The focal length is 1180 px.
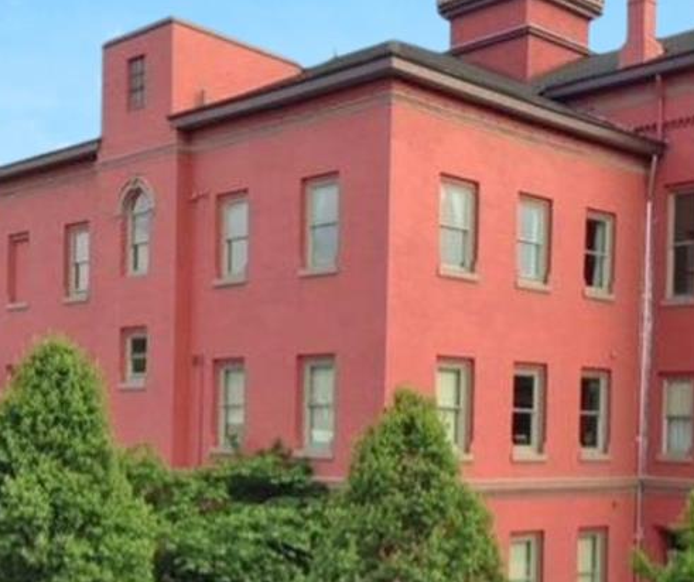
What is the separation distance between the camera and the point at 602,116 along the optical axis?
30421mm

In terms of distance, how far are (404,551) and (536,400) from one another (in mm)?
10435

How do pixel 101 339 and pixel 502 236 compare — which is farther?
pixel 101 339

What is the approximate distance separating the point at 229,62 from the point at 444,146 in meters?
7.67

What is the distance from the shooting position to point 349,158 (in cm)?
2506

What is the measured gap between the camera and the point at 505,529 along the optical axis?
25.6m

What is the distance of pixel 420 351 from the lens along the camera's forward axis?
80.2 ft

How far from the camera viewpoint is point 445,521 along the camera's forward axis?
17.4 m

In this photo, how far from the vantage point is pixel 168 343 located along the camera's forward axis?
28.6 meters

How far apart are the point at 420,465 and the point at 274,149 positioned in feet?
37.0

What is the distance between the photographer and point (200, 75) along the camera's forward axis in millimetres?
29641

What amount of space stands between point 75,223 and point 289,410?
10660 millimetres

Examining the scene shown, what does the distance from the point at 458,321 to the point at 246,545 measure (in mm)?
6813

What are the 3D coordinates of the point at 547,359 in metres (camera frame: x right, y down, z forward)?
(4.62, 1.58, 26.92)

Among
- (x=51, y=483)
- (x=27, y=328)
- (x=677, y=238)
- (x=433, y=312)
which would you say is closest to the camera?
(x=51, y=483)

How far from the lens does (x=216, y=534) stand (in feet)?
72.4

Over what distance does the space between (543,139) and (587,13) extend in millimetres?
10850

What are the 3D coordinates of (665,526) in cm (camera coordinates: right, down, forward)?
(779, 575, 2827)

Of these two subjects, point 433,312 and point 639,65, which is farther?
point 639,65

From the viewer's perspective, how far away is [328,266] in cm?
2544

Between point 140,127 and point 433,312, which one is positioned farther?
point 140,127

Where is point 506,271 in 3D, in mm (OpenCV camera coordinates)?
(3564, -421, 26250)

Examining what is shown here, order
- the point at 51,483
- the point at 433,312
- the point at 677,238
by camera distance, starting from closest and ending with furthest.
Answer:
the point at 51,483, the point at 433,312, the point at 677,238
